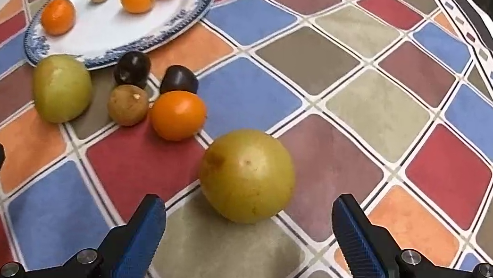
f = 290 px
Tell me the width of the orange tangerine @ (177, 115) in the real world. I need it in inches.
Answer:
1.4 inches
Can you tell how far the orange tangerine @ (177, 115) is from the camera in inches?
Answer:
6.6 inches
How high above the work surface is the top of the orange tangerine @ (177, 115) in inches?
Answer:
1.1 inches
